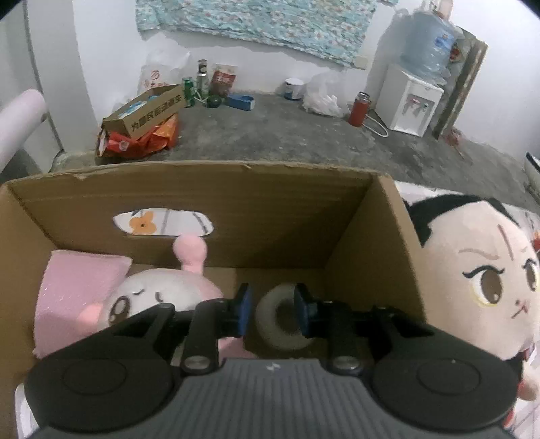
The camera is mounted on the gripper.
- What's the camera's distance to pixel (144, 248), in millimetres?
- 167 mm
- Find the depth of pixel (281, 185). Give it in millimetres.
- 129 mm
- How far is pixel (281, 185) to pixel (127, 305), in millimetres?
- 102 mm
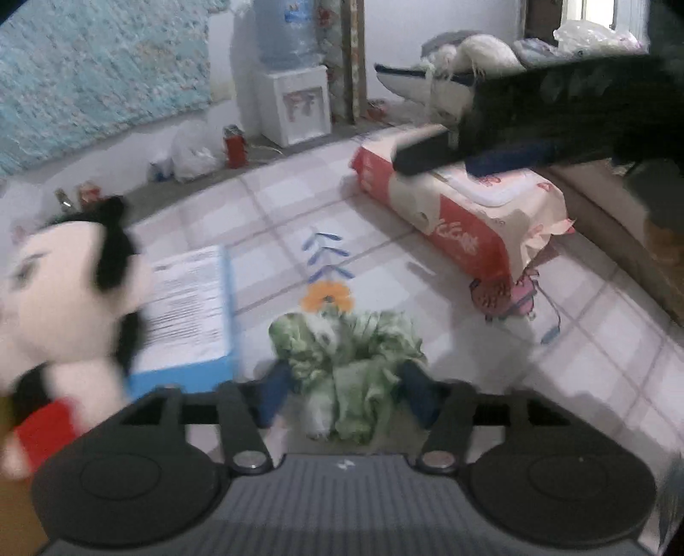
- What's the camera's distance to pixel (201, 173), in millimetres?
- 1177 mm
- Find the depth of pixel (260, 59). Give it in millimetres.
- 1081 mm
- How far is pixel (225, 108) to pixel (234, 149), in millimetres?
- 304 mm
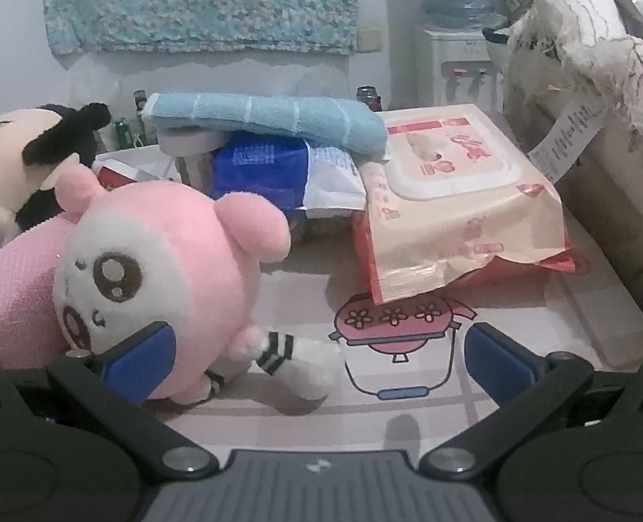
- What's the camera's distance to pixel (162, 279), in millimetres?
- 178 mm
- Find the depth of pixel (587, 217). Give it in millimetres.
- 316 mm
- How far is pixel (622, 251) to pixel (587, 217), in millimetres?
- 58 mm
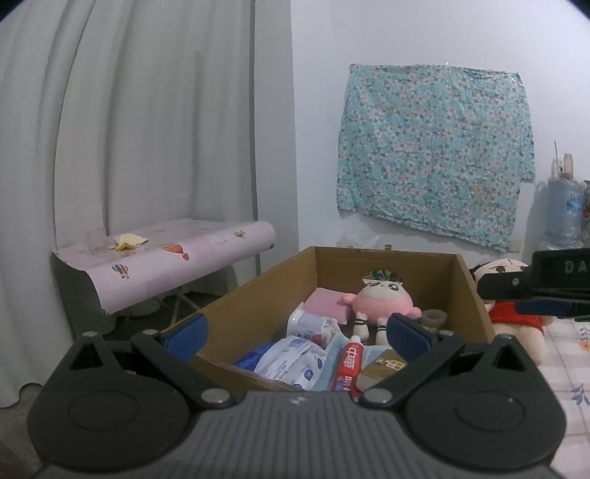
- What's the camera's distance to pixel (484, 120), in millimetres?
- 1316 mm
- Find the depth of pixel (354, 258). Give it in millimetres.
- 504 mm
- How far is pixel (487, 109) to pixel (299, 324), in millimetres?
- 1811 mm
